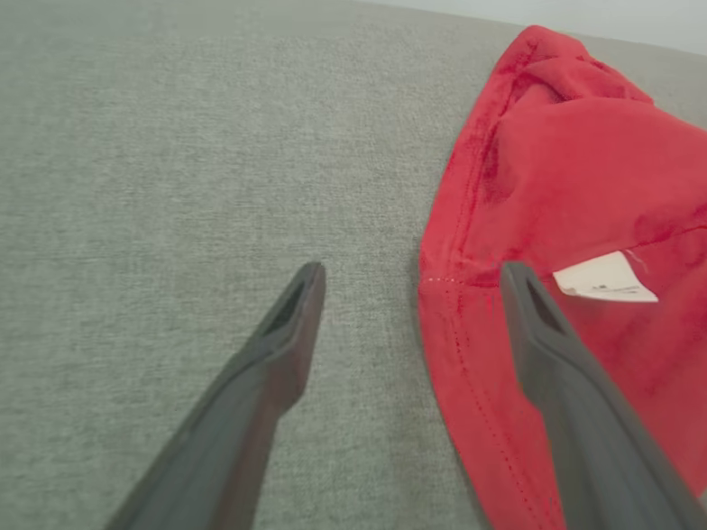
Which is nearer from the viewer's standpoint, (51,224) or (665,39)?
(51,224)

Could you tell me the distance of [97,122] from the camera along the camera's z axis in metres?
0.204

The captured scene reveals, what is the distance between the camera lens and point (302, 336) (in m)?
0.091

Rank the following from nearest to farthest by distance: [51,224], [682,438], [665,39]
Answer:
[682,438] < [51,224] < [665,39]

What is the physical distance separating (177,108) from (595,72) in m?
0.214

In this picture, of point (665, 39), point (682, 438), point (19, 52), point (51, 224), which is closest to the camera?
point (682, 438)

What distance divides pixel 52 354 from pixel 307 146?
0.126 meters

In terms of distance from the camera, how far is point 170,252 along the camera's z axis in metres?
0.168

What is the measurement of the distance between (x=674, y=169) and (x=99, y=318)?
226 millimetres

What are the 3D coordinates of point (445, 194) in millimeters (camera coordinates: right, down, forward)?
(42, -32, 195)

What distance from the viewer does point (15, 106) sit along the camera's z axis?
205 millimetres

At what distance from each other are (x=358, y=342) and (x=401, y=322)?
0.059ft

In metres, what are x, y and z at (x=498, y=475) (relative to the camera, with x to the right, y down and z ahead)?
(0.045, 0.066, 0.131)

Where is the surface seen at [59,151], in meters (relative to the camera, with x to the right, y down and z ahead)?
(-0.119, -0.046, 0.191)

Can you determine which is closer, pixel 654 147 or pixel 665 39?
pixel 654 147

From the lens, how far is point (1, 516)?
0.122m

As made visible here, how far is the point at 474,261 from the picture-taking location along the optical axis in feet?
0.552

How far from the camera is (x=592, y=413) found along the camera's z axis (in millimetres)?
64

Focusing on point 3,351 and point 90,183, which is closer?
point 3,351

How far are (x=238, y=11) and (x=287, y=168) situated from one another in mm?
154

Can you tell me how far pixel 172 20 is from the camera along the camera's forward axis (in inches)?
10.52

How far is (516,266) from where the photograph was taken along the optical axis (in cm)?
10.1
